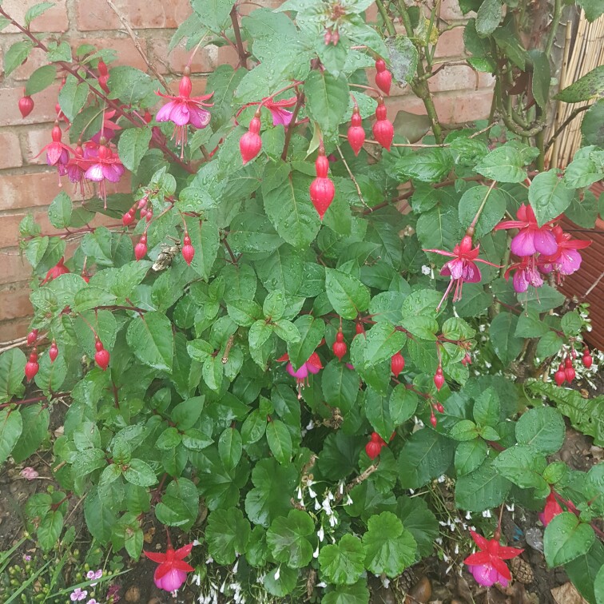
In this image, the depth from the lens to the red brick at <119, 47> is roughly 1.58 m.
